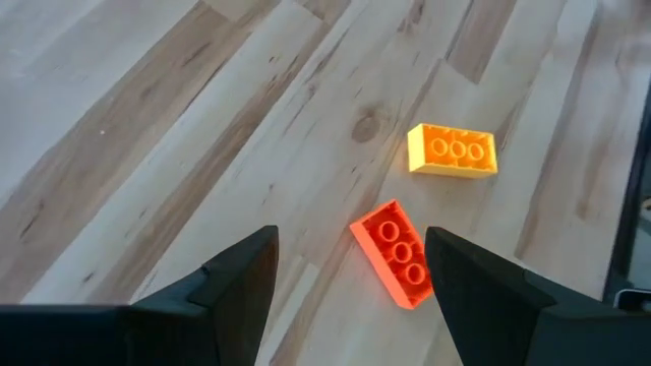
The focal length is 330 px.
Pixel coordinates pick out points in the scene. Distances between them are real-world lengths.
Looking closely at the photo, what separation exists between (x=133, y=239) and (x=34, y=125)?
0.09 meters

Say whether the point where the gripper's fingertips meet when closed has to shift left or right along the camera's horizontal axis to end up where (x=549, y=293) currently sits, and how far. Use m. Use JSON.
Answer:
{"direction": "right", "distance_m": 0.034}

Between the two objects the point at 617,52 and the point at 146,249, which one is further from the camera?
the point at 617,52

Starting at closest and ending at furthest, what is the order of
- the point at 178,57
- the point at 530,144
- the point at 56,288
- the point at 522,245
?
the point at 56,288 < the point at 178,57 < the point at 522,245 < the point at 530,144

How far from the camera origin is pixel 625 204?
313mm

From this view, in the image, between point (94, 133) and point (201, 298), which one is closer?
point (201, 298)

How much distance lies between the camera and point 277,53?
0.805 ft

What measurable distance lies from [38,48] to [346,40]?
20.6cm

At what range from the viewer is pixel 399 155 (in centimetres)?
25.5

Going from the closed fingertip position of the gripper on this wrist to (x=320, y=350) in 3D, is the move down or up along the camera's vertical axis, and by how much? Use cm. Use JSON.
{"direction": "down", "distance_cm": 8.5}

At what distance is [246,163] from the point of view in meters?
0.22

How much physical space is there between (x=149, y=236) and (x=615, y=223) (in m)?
0.39

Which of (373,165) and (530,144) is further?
(530,144)

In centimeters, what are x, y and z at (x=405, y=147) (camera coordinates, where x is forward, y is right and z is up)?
(25.8, 6.1, 3.0)

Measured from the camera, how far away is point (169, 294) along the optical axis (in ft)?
0.20

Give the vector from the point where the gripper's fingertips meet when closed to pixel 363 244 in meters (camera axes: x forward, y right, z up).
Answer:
(0.110, 0.014, -0.020)

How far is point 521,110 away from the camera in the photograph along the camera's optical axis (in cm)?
30.2

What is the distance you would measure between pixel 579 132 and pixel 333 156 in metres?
0.26

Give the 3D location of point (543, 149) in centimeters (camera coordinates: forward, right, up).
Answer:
(29.9, 19.8, 3.3)

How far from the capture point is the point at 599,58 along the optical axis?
1.158ft

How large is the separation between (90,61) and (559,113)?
0.39 metres

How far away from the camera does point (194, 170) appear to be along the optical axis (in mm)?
210

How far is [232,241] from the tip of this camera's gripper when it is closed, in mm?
121

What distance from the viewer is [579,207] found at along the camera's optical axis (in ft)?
0.97

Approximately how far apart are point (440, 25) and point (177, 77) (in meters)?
0.23

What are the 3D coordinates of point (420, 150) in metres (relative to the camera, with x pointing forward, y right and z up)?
(0.236, 0.066, 0.025)

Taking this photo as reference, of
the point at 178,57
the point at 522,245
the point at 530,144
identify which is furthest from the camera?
the point at 530,144
